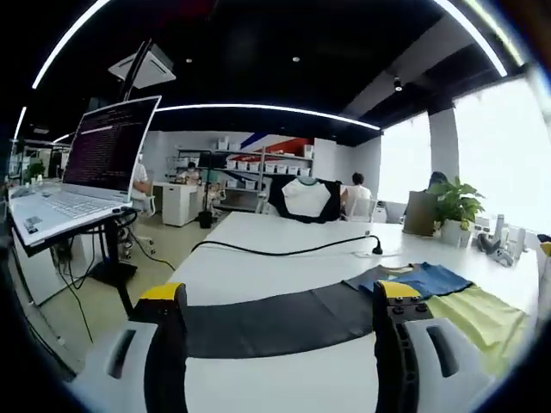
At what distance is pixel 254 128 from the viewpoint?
5280 mm

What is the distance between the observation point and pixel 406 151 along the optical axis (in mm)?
2968

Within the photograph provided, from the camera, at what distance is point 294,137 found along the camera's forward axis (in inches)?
211.18

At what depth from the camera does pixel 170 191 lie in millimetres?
2818

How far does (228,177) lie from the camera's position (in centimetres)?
514.2

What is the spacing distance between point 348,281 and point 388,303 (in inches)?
11.19

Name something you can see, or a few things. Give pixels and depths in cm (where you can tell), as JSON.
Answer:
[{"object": "small upright plug", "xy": [375, 248], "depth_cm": 51.9}, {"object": "garment", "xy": [448, 298]}, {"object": "dark sleeve", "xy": [275, 318], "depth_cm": 20.9}]

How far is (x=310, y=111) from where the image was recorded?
11.417ft

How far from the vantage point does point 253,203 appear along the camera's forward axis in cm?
508.4

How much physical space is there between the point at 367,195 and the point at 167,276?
2.936 m

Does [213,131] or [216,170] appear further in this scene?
[213,131]

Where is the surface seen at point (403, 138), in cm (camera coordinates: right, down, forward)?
(261.3, -142.9, 306.2)

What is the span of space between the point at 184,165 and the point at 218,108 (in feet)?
6.737

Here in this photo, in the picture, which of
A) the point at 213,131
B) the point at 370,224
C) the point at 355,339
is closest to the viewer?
the point at 355,339

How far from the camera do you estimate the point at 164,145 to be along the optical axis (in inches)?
193.32

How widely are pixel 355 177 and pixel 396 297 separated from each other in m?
3.104

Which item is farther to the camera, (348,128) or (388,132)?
(348,128)

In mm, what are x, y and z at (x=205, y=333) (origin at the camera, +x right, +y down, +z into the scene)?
(-90, 151, 158)
